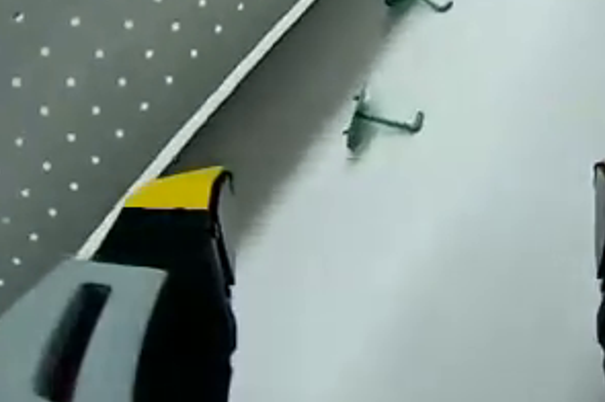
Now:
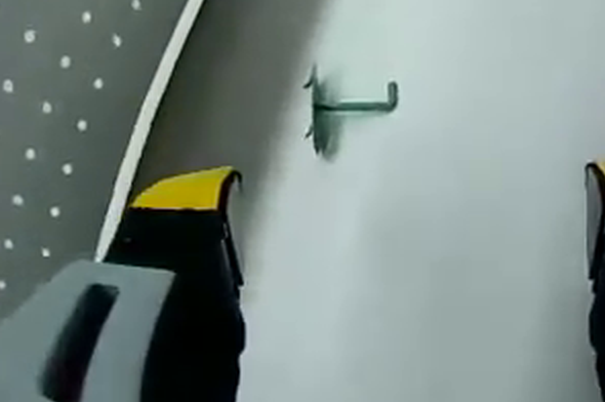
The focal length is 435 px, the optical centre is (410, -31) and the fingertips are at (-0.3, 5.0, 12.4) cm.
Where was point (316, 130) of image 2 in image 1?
[352, 132]
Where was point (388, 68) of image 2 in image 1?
[422, 103]
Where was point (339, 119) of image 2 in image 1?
[373, 129]
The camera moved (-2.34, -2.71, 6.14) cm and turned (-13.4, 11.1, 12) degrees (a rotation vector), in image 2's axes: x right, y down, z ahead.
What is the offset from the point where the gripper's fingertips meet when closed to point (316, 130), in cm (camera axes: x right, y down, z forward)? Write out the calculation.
Match in image 1: (352, 132)
Lens distortion: large, but it has little effect on this depth
With the camera's turn undone = (352, 132) rotated by (13.4, -11.1, -12) degrees = (294, 45)
Shift in y = 45 − 130 = -85 px
Pixels from centre = 45 − (-31) = 76 px
Depth = (focal length × move down − pixels from centre × move ahead) / shift = (435 × (-2.71) − 76 × 6.14) / (-85) = (-1178.85 − 466.64) / (-85) = -1645.49 / (-85) = 19.4 cm
Right of the camera ≈ -4.4 cm
Down from the camera ≈ 7.7 cm
Offset = (right, down, depth) − fingertips = (-4.4, 7.7, 19.4) − (-0.3, 5.0, 12.4) = (-4.1, 2.7, 7.0) cm
Between the fingers? no
